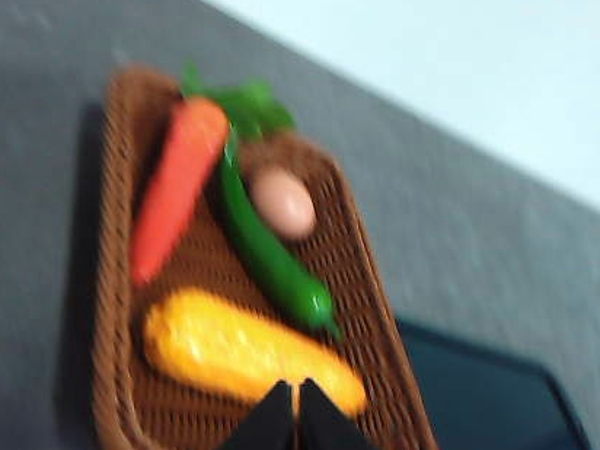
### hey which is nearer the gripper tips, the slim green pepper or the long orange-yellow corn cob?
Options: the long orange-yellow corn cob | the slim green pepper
the long orange-yellow corn cob

